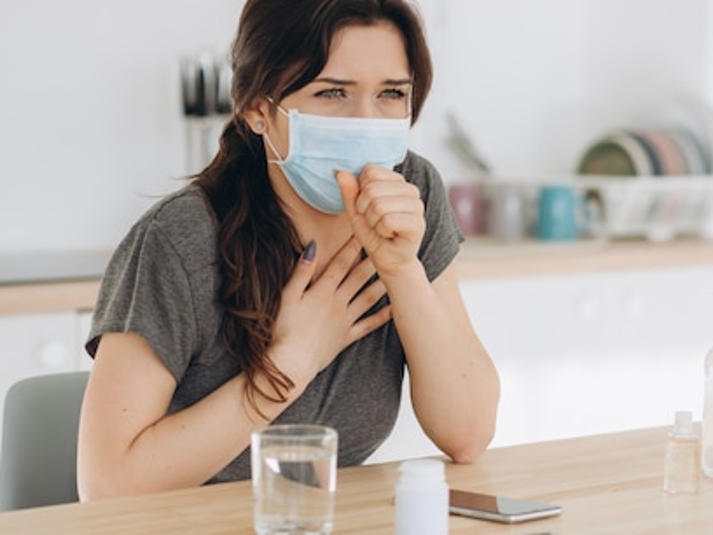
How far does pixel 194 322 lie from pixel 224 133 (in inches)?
10.9

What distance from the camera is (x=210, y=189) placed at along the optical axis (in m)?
2.02

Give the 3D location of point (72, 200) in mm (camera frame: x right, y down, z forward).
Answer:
(-597, -142, 3603)

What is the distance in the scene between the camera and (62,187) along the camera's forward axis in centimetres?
359

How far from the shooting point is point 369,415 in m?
2.05

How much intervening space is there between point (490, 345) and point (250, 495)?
6.02 feet

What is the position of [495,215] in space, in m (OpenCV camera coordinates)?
(0.33, -0.12, 4.01)

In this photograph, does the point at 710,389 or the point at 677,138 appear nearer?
the point at 710,389

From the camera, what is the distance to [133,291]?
6.25 ft

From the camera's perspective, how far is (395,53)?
1983mm

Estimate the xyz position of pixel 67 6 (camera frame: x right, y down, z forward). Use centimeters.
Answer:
(-60, -54, 356)

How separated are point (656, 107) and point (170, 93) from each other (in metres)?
1.23

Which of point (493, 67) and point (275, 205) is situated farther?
point (493, 67)

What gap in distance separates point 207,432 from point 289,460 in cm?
36

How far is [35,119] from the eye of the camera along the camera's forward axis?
3544mm

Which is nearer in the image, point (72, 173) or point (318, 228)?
point (318, 228)

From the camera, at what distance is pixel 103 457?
5.93ft

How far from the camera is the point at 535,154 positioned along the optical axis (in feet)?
14.1

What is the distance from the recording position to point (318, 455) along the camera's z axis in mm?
1508

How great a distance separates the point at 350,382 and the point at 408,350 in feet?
0.28

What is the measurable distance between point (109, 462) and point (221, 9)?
2100 millimetres
